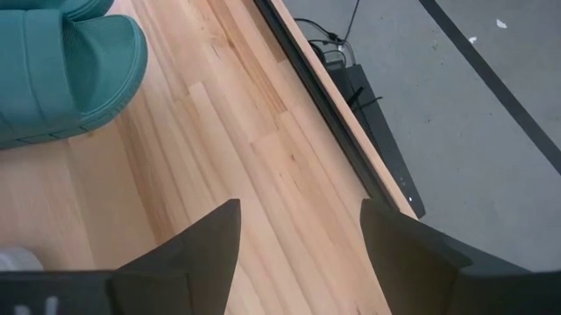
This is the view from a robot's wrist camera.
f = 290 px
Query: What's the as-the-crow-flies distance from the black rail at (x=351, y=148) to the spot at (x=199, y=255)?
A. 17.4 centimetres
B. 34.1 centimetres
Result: B. 34.1 centimetres
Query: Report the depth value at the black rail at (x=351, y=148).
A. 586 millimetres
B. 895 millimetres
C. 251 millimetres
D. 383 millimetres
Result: D. 383 millimetres
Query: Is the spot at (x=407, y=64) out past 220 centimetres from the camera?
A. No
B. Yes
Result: A. No
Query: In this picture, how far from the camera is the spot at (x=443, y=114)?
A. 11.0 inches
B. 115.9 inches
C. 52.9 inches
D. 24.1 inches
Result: C. 52.9 inches
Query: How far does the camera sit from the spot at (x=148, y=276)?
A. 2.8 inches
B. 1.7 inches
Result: B. 1.7 inches
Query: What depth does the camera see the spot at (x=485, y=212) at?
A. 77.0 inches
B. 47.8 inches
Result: B. 47.8 inches
